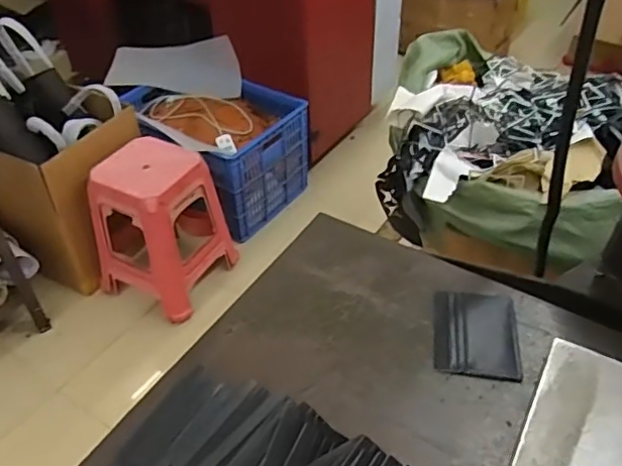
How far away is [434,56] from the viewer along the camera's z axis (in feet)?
4.58

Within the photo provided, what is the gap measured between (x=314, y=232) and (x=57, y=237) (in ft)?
4.36

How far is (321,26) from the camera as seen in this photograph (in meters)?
2.05

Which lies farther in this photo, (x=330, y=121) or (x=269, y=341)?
(x=330, y=121)

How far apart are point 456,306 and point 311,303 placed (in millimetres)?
157

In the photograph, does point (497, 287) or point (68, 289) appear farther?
point (68, 289)

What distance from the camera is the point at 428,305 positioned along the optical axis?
61.6 centimetres

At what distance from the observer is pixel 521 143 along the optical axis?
1203 millimetres

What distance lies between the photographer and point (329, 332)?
59.7 centimetres

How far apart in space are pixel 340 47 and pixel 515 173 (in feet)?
4.28

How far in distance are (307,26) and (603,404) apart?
1742mm

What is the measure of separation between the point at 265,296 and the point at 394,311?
0.14m

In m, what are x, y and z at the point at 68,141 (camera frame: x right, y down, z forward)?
(-0.718, -0.270, 1.680)

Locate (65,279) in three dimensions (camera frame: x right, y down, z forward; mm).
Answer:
(-816, 156, 1886)

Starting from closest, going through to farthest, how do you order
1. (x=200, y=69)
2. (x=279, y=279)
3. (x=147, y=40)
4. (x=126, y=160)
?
(x=279, y=279)
(x=126, y=160)
(x=200, y=69)
(x=147, y=40)

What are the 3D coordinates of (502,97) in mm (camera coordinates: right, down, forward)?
(427, -303, 1269)

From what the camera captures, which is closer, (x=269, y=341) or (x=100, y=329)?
(x=269, y=341)

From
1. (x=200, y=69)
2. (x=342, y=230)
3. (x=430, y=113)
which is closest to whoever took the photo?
(x=342, y=230)

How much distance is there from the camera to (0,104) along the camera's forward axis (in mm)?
1696

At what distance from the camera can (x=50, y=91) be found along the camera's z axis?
1860 millimetres

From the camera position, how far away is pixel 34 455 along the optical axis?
1666 millimetres

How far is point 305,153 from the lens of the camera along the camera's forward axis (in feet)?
7.30

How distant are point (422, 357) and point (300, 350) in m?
0.12
